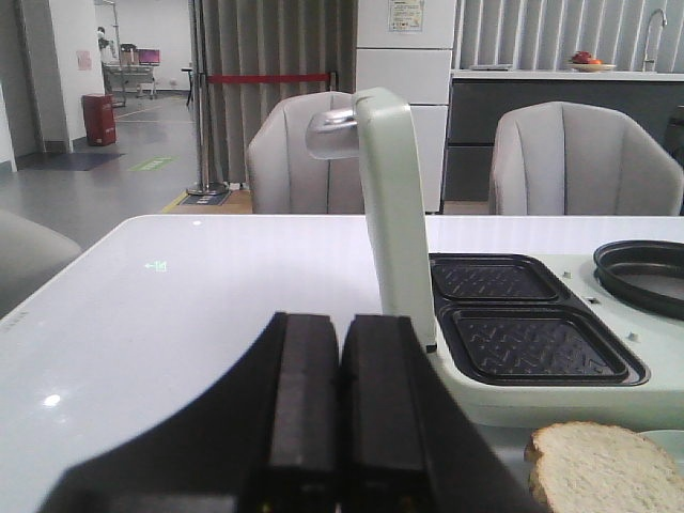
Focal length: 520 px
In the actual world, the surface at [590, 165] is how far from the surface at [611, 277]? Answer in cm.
100 cm

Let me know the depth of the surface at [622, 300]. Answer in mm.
489 mm

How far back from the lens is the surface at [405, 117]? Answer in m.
0.31 m

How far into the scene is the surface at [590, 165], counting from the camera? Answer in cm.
139 cm

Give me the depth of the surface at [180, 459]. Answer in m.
0.07 m

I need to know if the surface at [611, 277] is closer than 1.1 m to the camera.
yes

